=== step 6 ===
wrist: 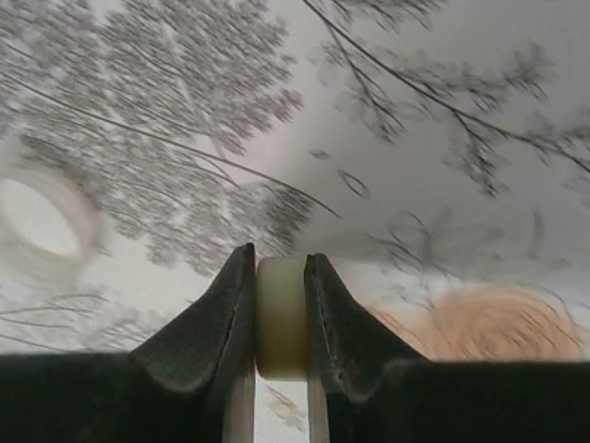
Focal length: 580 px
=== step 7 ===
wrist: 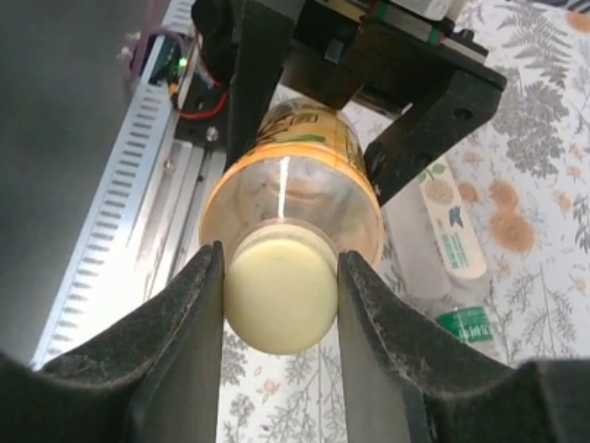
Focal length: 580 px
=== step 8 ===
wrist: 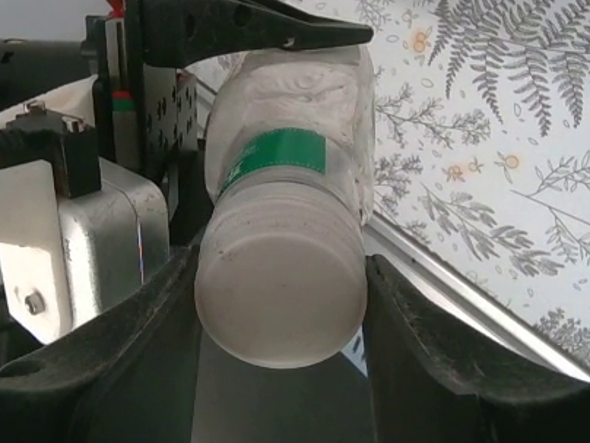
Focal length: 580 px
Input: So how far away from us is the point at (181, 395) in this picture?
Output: 11.6cm
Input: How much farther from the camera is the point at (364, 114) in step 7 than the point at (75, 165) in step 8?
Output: 47.1cm
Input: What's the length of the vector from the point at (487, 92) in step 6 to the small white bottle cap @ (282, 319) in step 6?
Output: 6.7cm
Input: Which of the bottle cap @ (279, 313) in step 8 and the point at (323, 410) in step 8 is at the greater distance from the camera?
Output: The point at (323, 410) in step 8
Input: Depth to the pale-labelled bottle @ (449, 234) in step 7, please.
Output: 47.3cm
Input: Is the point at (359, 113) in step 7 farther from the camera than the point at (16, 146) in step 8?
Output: Yes
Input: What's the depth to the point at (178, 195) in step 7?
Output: 51.6cm
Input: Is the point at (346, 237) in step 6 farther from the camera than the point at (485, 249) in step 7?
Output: No
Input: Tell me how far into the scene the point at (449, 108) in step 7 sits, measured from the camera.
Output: 22.4cm
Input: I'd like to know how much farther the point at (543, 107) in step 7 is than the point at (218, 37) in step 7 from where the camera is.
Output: 14.7cm
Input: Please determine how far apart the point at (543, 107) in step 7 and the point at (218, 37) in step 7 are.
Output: 38.6cm
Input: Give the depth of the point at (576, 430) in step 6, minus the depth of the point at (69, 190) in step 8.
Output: -9.6cm
